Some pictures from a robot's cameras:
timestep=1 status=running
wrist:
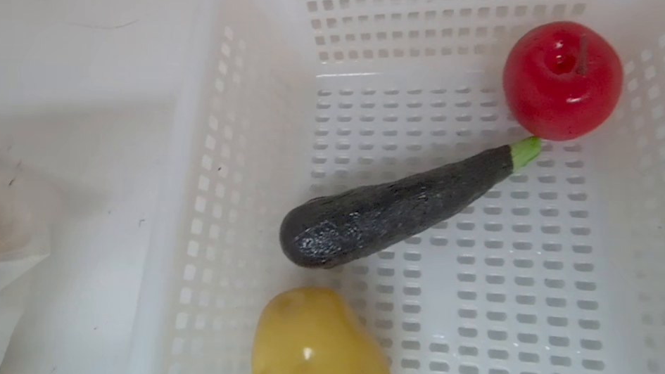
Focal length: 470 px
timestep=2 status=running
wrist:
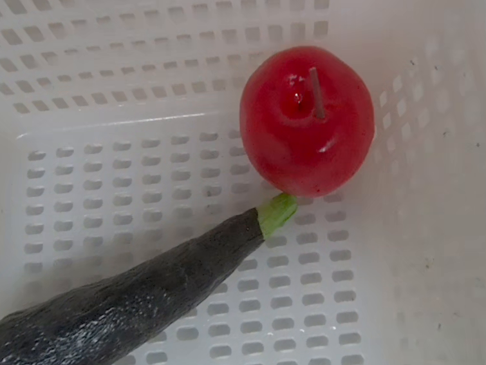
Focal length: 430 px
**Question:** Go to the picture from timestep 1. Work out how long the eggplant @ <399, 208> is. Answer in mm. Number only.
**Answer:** 137

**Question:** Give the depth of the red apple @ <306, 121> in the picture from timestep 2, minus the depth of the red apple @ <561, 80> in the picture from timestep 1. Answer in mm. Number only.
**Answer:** -71

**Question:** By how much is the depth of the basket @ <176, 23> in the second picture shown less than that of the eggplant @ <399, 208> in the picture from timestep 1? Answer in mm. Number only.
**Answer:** 76

